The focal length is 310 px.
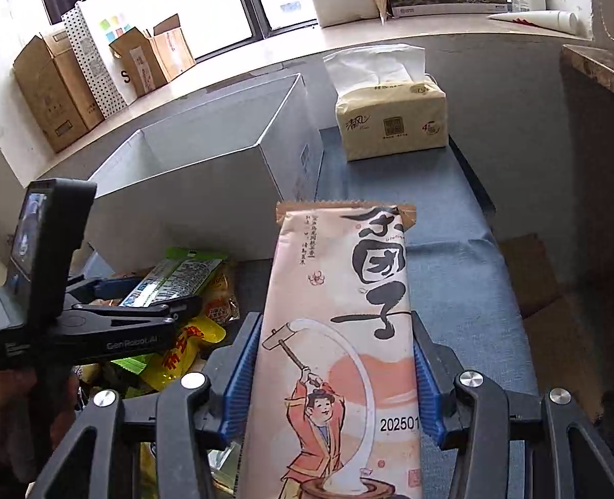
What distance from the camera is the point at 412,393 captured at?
0.270ft

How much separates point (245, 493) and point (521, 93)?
58.8cm

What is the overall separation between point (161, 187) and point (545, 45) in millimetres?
582

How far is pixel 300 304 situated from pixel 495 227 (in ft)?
2.098

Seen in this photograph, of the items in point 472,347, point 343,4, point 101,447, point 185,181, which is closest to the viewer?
point 101,447

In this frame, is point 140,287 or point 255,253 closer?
point 140,287

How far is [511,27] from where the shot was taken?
35.5 centimetres

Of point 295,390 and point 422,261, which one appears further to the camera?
point 422,261

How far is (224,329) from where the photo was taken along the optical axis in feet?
0.861

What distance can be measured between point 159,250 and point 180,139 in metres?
0.213

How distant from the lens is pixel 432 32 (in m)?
0.368

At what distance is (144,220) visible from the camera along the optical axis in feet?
0.960

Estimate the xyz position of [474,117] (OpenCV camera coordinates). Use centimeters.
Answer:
(27.6, -22.0, 43.5)

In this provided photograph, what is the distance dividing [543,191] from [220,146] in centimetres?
62.6

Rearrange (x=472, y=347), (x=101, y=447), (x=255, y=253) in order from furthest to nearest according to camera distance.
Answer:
(x=255, y=253) → (x=472, y=347) → (x=101, y=447)

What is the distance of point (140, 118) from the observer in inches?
20.13

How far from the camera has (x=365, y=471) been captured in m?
0.068

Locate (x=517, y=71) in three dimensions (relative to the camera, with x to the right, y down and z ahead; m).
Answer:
(0.334, -0.287, 0.360)

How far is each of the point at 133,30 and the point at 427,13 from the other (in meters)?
0.775

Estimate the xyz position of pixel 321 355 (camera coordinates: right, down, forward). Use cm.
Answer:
(0.4, 3.4, 9.6)

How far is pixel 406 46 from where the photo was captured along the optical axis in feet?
0.996

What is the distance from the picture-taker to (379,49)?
31.6cm
